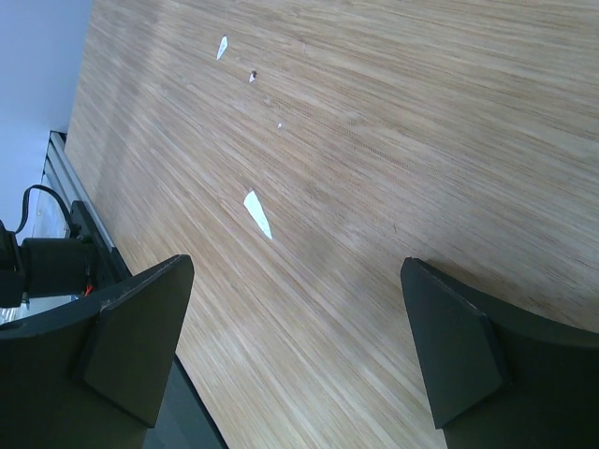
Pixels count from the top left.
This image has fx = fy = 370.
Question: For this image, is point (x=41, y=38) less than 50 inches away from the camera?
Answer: Yes.

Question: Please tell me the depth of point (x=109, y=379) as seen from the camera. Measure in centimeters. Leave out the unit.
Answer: 8.8

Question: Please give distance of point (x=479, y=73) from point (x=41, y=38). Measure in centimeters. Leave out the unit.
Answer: 62.5

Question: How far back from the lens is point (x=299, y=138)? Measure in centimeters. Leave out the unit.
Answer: 20.0

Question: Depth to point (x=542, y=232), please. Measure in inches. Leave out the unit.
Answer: 4.7

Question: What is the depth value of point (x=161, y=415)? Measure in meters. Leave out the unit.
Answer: 0.293

